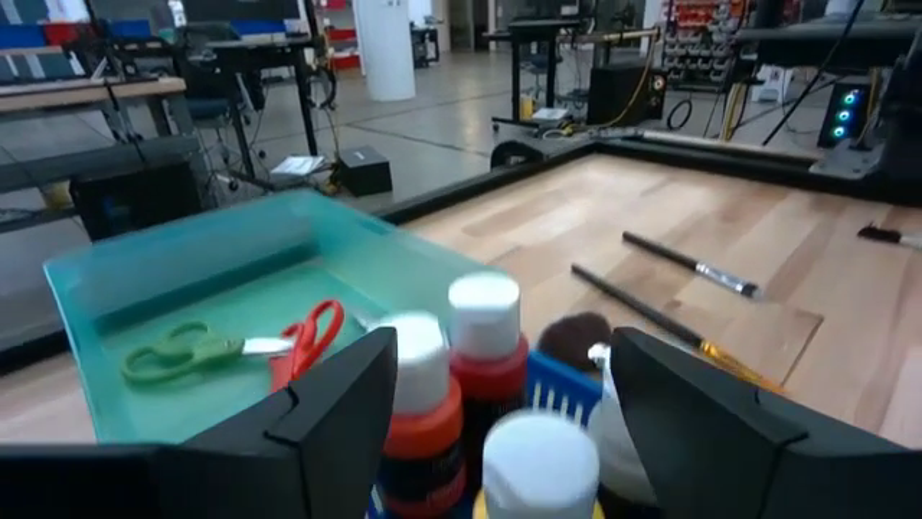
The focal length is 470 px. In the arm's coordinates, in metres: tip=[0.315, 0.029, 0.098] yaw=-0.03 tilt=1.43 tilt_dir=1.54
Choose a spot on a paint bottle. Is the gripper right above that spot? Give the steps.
Paint bottle: at (484, 329)
Spot straight below the gripper: below the picture
Error right in the picture: about -0.004 m
Error up in the picture: about 0.046 m
Picture right, in the arm's axes = (cos(yaw), sin(yaw)) = (cos(-0.03), sin(-0.03)) = (1.000, -0.030)
Picture up, in the arm's axes = (-sin(yaw), cos(yaw)) = (0.030, 1.000)
Move = error right * picture right + error up * picture up = -0.004 * (1.000, -0.030) + 0.046 * (0.030, 1.000) = (-0.003, 0.046) m
Goal = tip + move = (0.315, 0.029) + (-0.003, 0.046) = (0.312, 0.075) m
Distance to move = sqrt((-0.003)^2 + 0.046^2) = 0.046 m
Lined up (within 0.02 m)? 0.046 >= 0.02, so no
